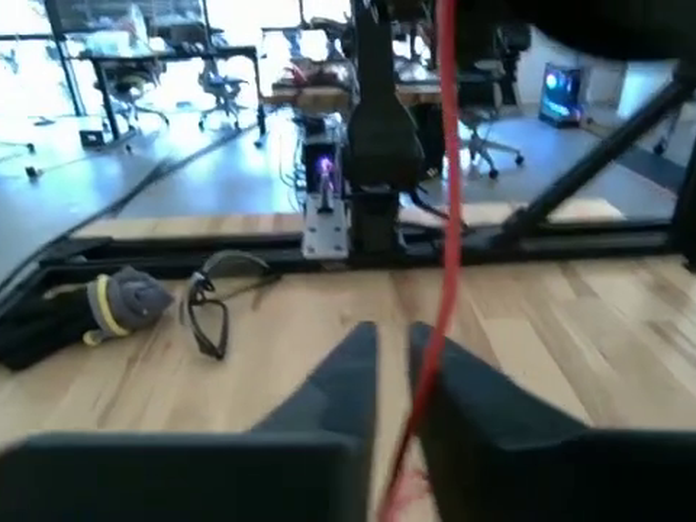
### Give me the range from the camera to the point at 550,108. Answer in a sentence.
The camera is 446.6 cm from the point at 550,108.

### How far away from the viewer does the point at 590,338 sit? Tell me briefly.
Close to 42.2 cm.

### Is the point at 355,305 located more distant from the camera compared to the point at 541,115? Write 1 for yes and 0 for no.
0

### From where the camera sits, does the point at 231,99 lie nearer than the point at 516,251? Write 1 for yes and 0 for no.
0

